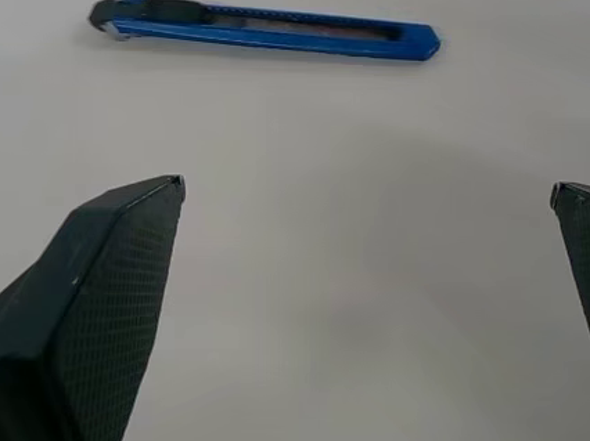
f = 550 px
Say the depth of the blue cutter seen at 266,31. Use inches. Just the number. 7.4
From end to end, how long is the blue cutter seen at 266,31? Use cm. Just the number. 12.1
